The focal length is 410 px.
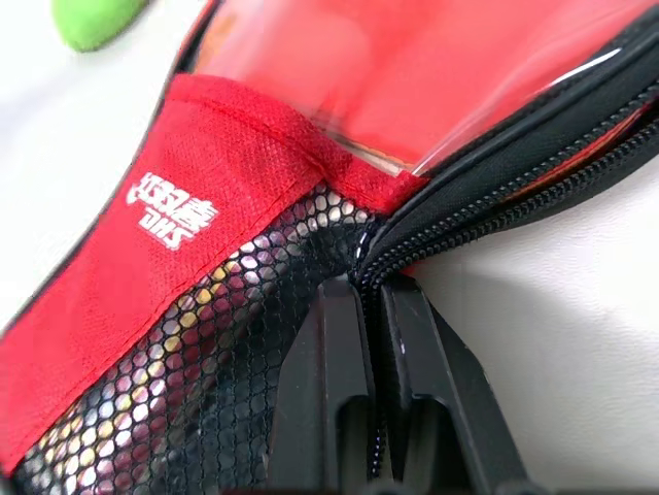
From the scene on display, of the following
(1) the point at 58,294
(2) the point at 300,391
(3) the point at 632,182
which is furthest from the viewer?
(1) the point at 58,294

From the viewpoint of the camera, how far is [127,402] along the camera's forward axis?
0.099 metres

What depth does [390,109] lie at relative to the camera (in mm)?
107

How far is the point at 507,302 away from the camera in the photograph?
9.2cm

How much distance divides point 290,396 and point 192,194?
6.4cm

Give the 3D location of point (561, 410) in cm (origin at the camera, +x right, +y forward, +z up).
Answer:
(4.8, 8.2, -3.4)

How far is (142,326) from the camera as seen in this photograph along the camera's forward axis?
0.100 m

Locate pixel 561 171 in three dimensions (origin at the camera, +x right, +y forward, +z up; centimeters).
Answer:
(4.5, 7.6, 1.4)

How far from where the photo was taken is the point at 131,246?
0.110 metres

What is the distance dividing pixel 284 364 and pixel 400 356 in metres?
0.019

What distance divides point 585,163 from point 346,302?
0.170 ft

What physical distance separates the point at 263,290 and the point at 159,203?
0.127 feet

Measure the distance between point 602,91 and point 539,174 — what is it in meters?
0.016

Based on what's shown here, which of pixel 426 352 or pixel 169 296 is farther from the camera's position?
pixel 169 296

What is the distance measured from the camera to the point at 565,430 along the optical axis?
0.081m

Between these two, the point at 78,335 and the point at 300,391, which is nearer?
the point at 300,391

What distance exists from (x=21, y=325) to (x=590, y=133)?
161 mm

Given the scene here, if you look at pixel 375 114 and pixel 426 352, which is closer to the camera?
pixel 426 352

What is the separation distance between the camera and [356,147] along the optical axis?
0.106 m

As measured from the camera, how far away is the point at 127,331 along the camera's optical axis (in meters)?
0.102

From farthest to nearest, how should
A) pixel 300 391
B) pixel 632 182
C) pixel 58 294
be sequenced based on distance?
pixel 58 294, pixel 632 182, pixel 300 391

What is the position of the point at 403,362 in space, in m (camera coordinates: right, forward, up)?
(0.012, 0.065, -0.019)

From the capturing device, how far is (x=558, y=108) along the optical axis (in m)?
0.068
